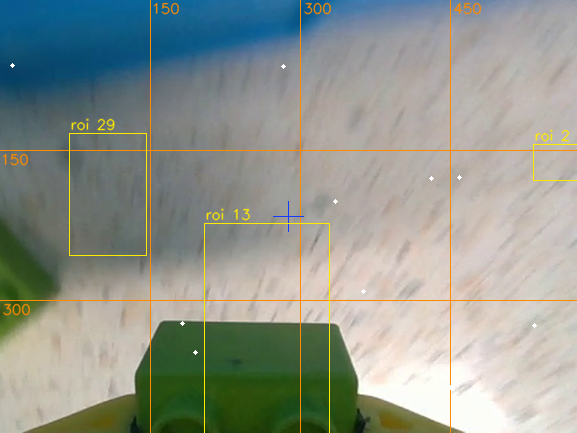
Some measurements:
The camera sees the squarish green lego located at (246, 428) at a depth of 7.5 cm.
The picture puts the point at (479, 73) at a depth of 15.8 cm.
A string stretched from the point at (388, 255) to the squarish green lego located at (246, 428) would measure 9.2 cm.
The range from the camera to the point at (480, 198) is 16.1 cm.
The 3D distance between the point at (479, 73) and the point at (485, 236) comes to 4.8 cm.
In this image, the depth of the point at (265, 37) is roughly 14.6 cm.
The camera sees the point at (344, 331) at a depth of 15.7 cm.
